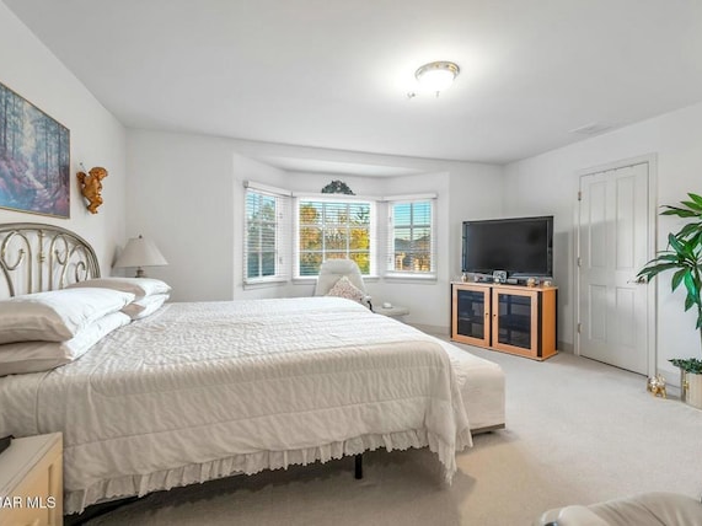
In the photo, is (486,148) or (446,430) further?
(486,148)

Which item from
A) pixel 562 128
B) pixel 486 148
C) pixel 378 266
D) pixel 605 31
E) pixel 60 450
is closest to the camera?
pixel 60 450

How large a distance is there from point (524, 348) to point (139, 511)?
12.6ft

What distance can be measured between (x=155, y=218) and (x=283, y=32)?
250 centimetres

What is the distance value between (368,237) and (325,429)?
12.9ft

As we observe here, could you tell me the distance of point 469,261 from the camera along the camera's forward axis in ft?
15.3

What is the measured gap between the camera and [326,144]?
4.06m

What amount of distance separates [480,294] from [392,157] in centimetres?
217

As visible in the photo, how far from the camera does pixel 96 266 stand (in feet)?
9.16

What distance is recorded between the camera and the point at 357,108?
9.96 feet

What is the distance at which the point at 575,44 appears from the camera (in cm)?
203

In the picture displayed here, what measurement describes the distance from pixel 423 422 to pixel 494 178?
14.2 ft

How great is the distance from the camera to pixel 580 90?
2.61 m

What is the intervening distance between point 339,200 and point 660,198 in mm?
3719

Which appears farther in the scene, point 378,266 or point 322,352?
point 378,266

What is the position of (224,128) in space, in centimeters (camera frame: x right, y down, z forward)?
(-131, -140, 353)

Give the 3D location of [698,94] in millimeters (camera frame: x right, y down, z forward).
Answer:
(2843, -1380, 2653)

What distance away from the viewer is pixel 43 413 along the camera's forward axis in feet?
4.21

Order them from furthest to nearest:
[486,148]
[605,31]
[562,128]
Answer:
[486,148]
[562,128]
[605,31]

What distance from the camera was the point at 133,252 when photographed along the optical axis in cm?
310

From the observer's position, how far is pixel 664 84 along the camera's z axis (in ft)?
8.21

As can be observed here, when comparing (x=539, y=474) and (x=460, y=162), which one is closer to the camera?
(x=539, y=474)

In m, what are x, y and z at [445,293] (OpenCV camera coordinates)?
(1.39, 0.44, 4.87)
